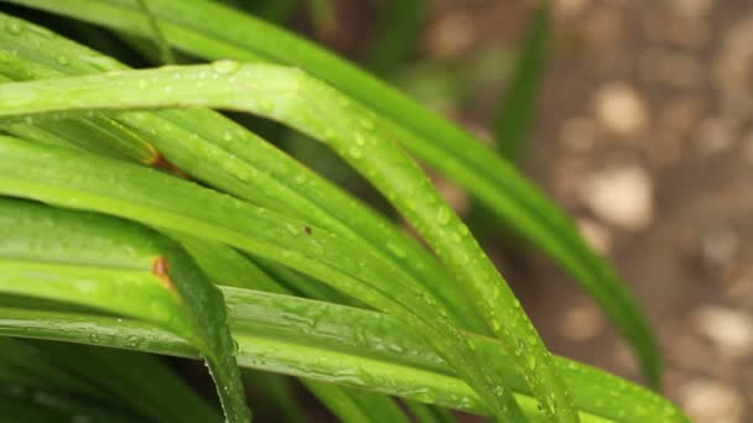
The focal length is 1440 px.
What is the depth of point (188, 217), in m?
0.26
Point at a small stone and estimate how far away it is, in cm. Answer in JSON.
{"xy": [621, 197], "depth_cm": 49.8}
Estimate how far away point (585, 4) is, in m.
0.52
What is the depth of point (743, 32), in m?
0.51
